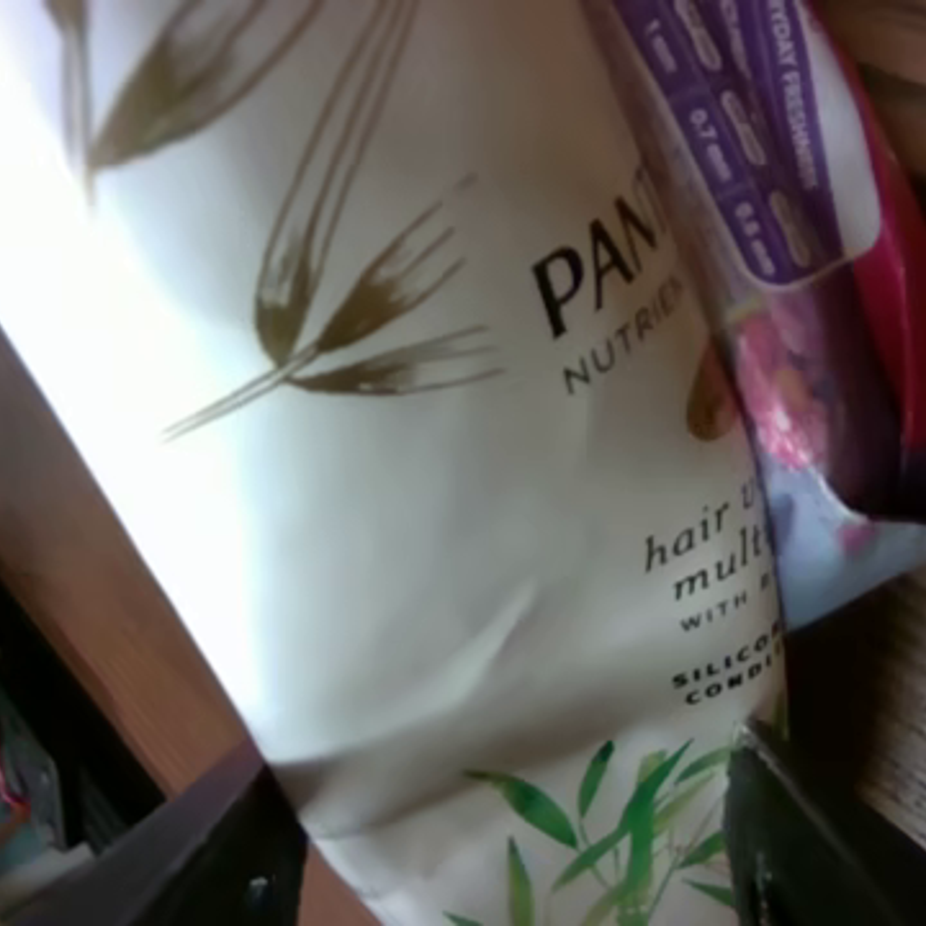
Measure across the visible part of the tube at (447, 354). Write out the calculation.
Actual size ≈ 5.6 cm
Edges: (136, 544), (664, 223)
Apparent size = √((664 − 136)² + (544 − 223)²) = 618 px
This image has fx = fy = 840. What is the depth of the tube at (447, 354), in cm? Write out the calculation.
Distance from the camera = focal length × actual size ÷ apparent size = 840 × 5.6 ÷ 618 = 7.6 cm
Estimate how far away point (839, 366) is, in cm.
8.3
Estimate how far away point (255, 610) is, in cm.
7.5
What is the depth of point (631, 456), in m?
0.077
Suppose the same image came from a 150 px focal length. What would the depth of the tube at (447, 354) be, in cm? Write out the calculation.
Distance from the camera = focal length × actual size ÷ apparent size = 150 × 5.6 ÷ 618 = 1.4 cm
